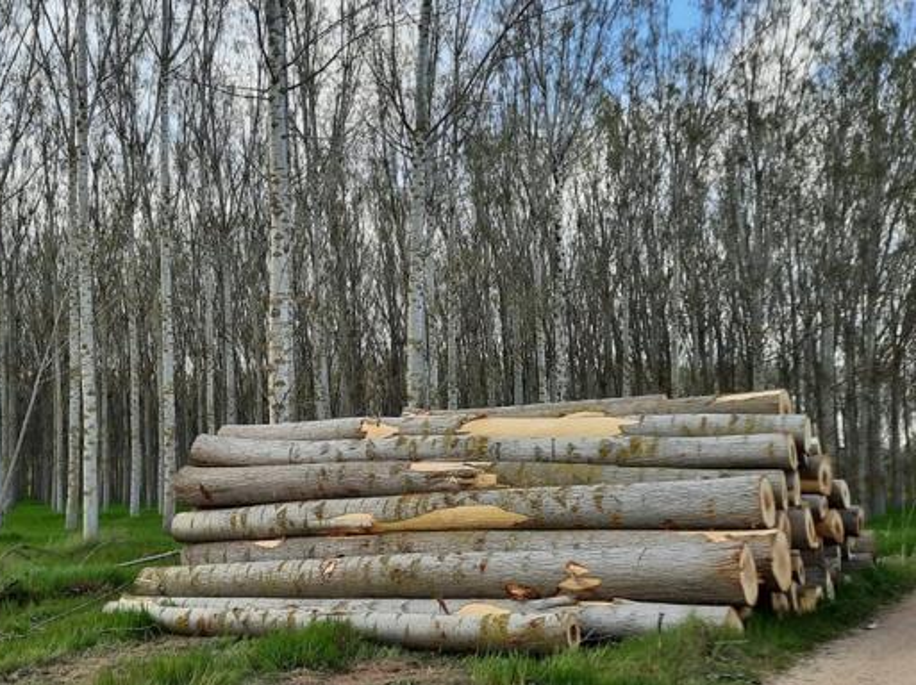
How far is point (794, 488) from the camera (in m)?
7.54
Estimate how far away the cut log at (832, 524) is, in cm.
867.6
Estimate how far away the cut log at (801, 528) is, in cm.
757.4
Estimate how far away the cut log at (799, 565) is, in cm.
744.1
